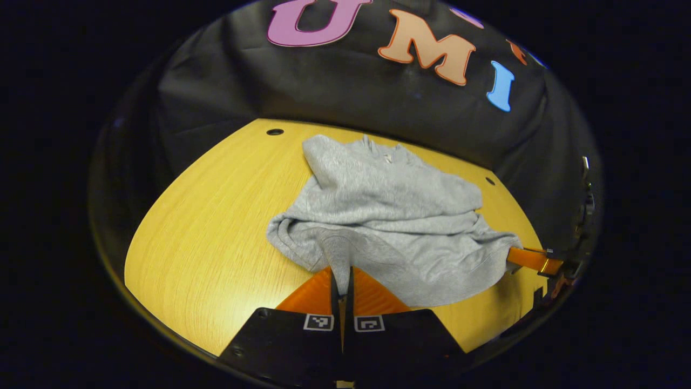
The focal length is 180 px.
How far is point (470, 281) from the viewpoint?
6.77 inches

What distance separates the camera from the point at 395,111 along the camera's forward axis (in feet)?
1.506

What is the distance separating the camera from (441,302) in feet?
0.508

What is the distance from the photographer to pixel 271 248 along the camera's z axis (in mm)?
195

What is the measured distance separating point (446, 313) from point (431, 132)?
0.574 meters

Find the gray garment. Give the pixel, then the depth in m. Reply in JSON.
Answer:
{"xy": [378, 215], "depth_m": 0.235}

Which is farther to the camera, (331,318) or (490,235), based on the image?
(490,235)

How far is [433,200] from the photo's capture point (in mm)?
259

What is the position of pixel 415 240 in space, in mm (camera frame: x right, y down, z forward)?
(102, 70, 228)

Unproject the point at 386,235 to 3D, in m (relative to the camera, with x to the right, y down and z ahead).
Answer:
(0.056, 0.059, 0.229)

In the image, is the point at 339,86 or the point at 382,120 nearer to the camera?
the point at 339,86

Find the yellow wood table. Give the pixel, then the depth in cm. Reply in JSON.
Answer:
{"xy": [215, 215], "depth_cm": 20.7}

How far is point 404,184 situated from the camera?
0.250m

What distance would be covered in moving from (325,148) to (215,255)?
258mm

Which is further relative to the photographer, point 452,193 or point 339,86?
point 339,86

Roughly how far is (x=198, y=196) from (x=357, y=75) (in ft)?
1.722

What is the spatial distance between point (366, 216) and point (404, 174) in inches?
4.59

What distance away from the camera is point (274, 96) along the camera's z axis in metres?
0.434

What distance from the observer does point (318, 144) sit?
0.303 metres
